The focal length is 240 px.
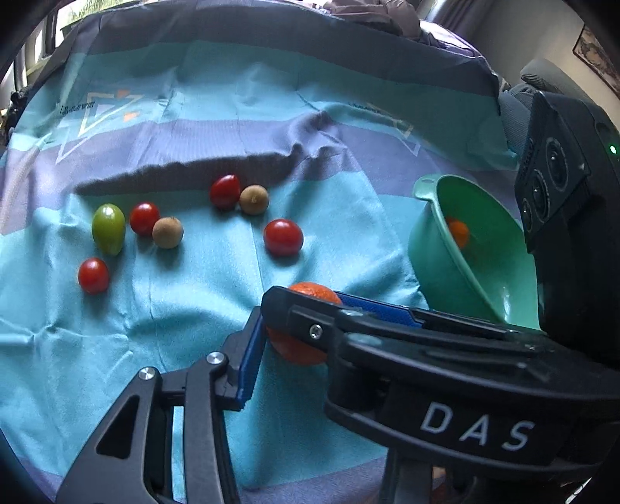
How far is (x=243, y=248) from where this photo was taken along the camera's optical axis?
18.8 cm

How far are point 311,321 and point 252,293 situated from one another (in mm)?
98

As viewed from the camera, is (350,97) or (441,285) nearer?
(441,285)

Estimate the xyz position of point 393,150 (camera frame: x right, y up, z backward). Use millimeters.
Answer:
(139, 175, -358)

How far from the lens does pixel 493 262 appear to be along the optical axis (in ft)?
0.836

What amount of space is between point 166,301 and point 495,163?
2.504 ft

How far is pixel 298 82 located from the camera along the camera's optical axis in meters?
0.396

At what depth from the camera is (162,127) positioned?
23.6cm

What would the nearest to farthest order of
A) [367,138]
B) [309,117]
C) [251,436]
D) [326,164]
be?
[251,436], [326,164], [309,117], [367,138]

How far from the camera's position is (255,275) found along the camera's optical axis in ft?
0.581

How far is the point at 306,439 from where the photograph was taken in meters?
0.118

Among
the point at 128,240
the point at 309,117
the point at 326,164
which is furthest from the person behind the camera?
the point at 309,117

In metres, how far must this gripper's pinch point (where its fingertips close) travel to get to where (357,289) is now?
0.063

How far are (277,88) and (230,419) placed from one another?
47.9cm

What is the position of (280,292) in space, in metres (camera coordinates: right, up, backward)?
(-0.013, -0.016, -0.099)

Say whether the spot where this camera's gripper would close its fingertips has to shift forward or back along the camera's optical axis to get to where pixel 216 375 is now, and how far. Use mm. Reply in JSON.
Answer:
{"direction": "back", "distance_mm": 60}

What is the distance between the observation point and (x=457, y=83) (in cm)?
42.9

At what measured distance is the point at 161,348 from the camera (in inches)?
5.04

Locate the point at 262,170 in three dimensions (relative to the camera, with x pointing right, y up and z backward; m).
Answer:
(-0.046, 0.081, -0.218)

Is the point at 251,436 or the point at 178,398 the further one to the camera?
the point at 251,436

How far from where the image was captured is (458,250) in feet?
0.465

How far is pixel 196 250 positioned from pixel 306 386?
0.430 feet

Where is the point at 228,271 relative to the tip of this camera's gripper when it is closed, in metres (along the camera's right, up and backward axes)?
(-0.062, 0.021, -0.043)

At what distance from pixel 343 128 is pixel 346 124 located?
2.0cm

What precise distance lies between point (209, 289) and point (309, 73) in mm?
483

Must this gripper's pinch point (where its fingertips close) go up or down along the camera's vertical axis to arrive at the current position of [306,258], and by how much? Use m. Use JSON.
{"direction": "up", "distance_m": 0.031}
